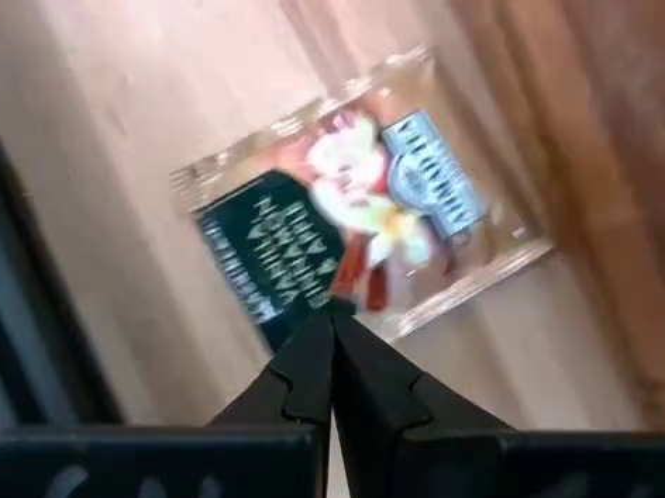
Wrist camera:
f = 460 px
Would the packet near (x=357, y=208) make it through a 0.15 m-wide passage? Write 1 for yes and 0 for no.
Answer:
1
distance from camera to the packet near (x=357, y=208)?
Answer:
about 0.121 m
